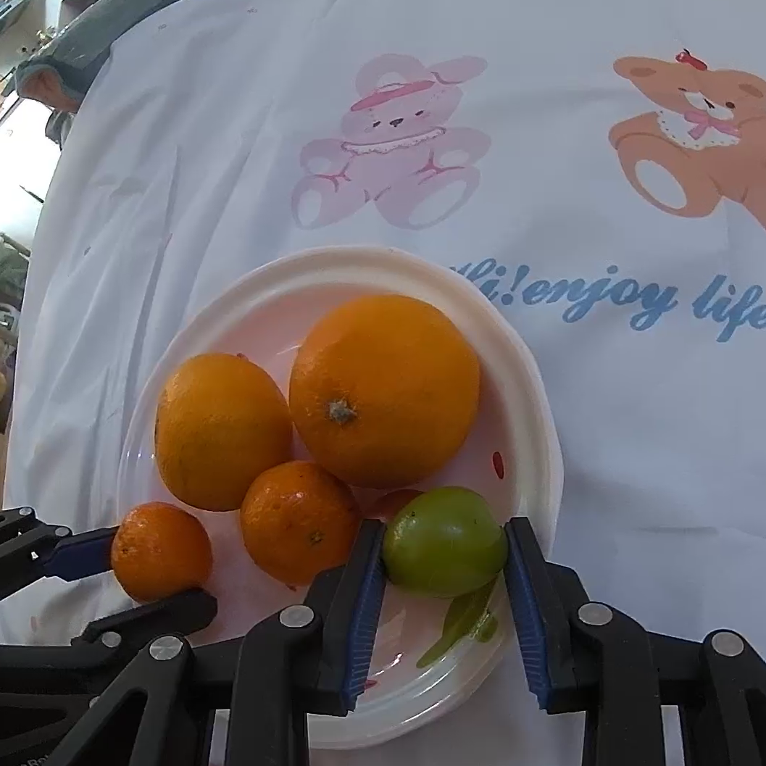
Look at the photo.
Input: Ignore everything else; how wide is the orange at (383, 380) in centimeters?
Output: 6 centimeters
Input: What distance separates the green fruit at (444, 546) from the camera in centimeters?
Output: 11 centimeters
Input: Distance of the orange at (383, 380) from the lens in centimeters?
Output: 12 centimeters
